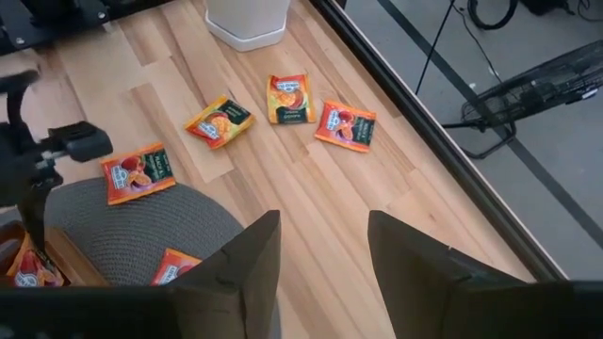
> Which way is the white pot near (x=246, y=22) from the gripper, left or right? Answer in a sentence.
To center on the white pot near (x=246, y=22), the arm must translate left.
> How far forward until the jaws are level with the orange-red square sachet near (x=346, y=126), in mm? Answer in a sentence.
The along-axis distance from the fingertips to the orange-red square sachet near (x=346, y=126) works out to 327 mm.
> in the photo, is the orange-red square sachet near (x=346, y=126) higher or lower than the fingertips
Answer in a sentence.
In the photo, the orange-red square sachet near (x=346, y=126) appears higher than the fingertips.
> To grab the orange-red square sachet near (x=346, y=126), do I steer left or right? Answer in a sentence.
In the photo, the orange-red square sachet near (x=346, y=126) is found to the right of the gripper.
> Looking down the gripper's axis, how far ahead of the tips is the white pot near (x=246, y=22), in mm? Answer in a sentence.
The remaining forward travel before the fingers are even with the white pot near (x=246, y=22) is 367 mm.
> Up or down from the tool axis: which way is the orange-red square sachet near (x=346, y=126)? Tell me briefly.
You'd move down.
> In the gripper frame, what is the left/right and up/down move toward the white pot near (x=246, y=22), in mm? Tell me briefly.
You'd move 83 mm to the left and 101 mm up.
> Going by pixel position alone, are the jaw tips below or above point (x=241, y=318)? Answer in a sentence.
The jaw tips appear above point (x=241, y=318) in the image.
